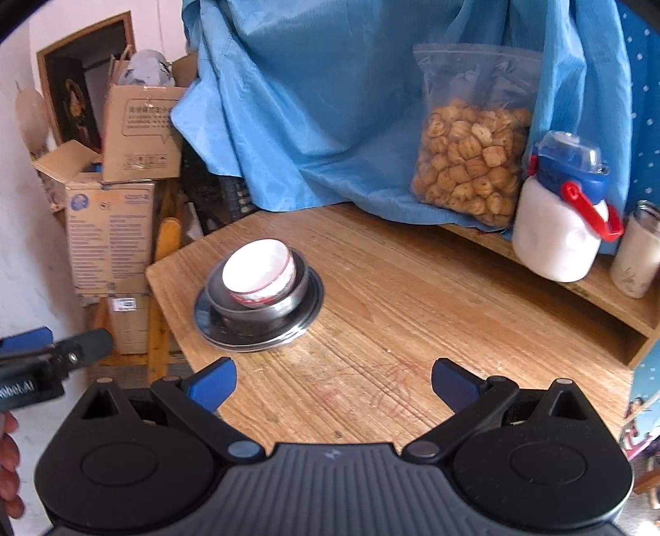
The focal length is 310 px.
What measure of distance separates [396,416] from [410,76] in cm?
48.0

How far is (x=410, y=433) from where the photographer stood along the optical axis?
10.08 inches

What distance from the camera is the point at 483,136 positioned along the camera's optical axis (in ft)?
1.012

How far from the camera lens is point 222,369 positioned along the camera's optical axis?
113mm

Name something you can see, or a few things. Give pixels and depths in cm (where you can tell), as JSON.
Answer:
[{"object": "bench", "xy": [433, 297], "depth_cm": 38.8}, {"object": "pale jar", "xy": [635, 256]}]

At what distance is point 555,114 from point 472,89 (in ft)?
0.403

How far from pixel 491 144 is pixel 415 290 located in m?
0.218

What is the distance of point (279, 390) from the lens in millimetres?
304

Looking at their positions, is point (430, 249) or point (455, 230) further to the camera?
point (430, 249)

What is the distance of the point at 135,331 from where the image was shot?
70.6cm

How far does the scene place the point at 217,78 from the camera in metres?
0.433

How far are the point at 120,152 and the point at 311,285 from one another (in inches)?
18.14

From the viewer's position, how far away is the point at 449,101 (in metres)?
0.341

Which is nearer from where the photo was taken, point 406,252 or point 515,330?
point 515,330

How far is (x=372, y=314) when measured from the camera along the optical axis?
1.234 feet

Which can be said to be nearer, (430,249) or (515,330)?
(515,330)

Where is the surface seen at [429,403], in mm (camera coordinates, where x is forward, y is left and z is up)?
(277, -92, -114)

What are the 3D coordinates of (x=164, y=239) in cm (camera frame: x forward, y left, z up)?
(56.4, 35.5, 10.1)
